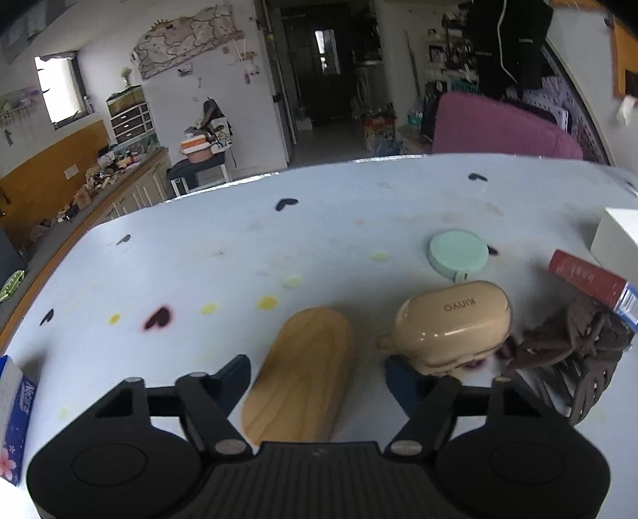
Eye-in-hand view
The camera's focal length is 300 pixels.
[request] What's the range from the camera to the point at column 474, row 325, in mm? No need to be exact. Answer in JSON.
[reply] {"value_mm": 138}
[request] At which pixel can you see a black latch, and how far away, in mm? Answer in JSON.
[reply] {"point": null, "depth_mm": null}
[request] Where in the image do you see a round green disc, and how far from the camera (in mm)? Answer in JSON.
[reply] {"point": [458, 251], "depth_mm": 214}
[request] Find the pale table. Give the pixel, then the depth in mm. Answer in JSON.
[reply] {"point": [239, 248], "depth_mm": 287}
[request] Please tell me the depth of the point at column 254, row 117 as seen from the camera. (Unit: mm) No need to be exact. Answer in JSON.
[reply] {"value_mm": 2206}
